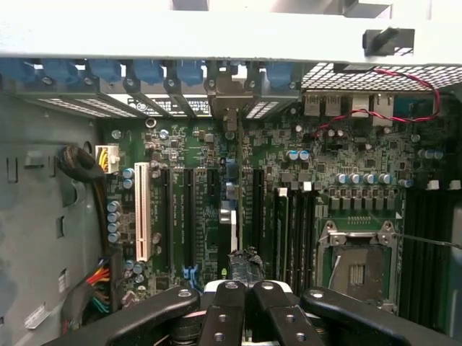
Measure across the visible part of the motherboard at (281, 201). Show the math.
Actual size ≈ 27.4 cm
Opposite edges: (107, 196), (405, 206)
Size in the image = √((405 − 107)² + (206 − 196)²) = 298 px
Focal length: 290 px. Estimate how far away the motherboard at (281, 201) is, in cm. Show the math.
Depth = focal length × actual size ÷ size in the image = 290 × 27.4 ÷ 298 = 26.7 cm
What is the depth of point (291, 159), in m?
0.257
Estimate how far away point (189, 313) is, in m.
0.094
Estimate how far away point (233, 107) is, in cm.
17.8
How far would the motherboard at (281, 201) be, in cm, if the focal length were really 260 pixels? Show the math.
Depth = focal length × actual size ÷ size in the image = 260 × 27.4 ÷ 298 = 23.9 cm
